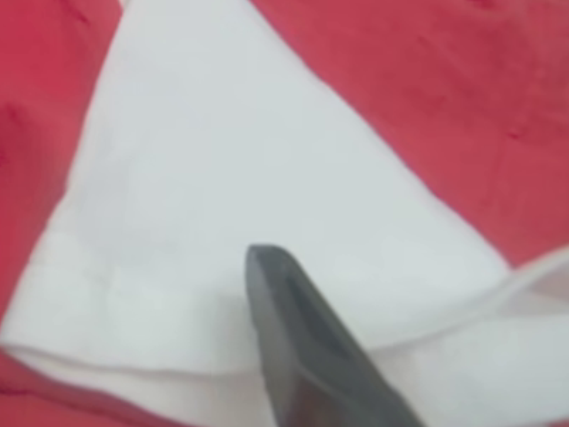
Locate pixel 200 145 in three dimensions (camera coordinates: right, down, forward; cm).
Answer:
(-1.4, -1.2, 12.2)

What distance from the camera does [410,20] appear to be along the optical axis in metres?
0.170

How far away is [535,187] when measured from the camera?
0.163 m

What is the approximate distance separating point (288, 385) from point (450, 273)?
54 millimetres

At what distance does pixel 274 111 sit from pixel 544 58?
8.1 cm

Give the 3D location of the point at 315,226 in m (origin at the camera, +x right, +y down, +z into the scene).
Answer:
(0.005, 0.002, 0.125)

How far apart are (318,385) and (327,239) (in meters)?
0.047

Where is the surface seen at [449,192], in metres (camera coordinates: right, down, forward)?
(0.031, -0.004, 0.150)

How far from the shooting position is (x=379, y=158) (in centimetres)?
14.2

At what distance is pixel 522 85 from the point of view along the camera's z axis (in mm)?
177

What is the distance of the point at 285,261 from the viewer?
9.6cm

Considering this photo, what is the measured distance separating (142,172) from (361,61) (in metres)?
0.066

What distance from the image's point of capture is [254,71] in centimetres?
13.8

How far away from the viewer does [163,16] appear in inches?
5.33

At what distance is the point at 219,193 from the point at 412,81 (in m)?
0.064

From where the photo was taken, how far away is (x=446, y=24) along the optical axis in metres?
0.173

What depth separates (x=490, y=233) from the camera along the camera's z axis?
148 millimetres

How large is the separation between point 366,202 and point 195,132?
0.111 ft
